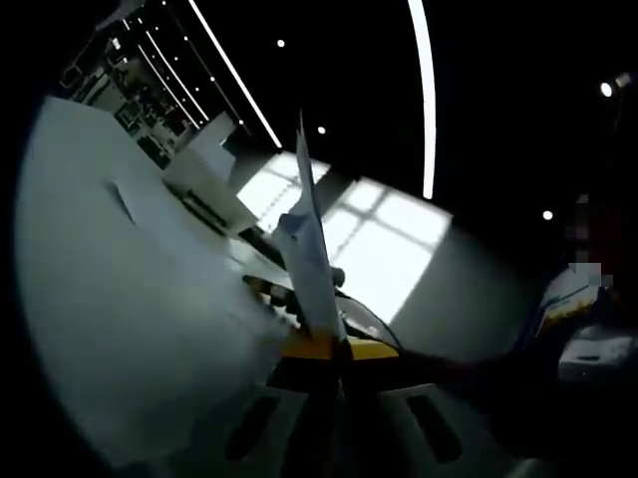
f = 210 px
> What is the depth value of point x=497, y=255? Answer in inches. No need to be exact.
88 inches
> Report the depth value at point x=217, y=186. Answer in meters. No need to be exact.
0.66 meters
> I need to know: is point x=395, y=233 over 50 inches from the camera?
yes
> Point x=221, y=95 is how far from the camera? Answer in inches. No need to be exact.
149 inches
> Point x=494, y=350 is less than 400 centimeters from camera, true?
yes
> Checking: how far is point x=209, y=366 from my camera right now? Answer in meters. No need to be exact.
0.11 meters
